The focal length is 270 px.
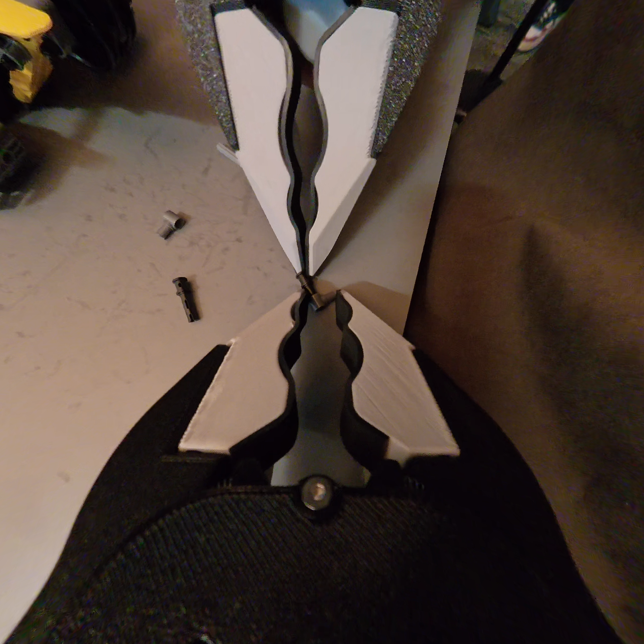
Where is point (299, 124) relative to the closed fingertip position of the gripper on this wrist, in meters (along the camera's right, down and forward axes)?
(-0.015, -0.118, 0.029)

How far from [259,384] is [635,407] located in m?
0.123

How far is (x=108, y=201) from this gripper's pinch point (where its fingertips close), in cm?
13.3

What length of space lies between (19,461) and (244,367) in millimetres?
126

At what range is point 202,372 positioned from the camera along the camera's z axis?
84 millimetres

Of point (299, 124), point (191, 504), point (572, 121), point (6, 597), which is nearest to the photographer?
point (191, 504)

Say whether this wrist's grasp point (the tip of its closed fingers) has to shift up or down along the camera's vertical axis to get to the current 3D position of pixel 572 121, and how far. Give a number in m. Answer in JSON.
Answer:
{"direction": "up", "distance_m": 0.089}

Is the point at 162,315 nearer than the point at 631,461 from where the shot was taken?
No

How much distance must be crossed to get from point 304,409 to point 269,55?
150 millimetres

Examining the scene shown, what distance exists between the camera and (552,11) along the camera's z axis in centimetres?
120.4

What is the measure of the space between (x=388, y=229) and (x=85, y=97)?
20.4 centimetres

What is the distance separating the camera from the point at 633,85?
0.388 ft

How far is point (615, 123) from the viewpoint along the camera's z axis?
12.2 cm

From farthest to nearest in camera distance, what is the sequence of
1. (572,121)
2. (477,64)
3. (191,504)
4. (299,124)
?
1. (477,64)
2. (299,124)
3. (572,121)
4. (191,504)

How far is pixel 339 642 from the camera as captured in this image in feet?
0.120

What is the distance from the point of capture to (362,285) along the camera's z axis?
0.161m

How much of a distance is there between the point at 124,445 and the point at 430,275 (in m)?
0.164

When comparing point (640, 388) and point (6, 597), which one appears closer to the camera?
point (640, 388)

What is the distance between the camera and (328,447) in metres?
0.139

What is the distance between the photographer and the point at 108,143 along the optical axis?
16.2cm

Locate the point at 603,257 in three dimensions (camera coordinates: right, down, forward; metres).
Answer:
(0.117, -0.027, 0.112)

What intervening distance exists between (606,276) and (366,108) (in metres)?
0.116

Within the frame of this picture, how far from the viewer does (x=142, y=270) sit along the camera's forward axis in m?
0.147

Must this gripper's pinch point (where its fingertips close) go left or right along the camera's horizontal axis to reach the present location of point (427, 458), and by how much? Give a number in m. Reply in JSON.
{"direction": "right", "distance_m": 0.024}

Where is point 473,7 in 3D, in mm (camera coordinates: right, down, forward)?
(128, -267, 229)

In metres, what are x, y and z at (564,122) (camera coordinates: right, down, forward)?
(0.128, -0.105, 0.142)
